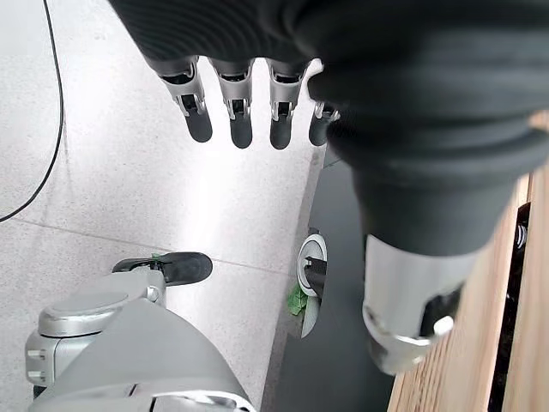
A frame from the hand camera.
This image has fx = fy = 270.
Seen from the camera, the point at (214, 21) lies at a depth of 0.074 meters.
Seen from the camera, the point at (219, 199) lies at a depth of 0.695 meters.
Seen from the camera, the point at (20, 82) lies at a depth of 0.556 meters.
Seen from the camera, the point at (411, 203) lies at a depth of 0.062 meters.
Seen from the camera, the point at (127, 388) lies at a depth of 0.144 meters.
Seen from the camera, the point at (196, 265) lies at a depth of 0.595 meters.
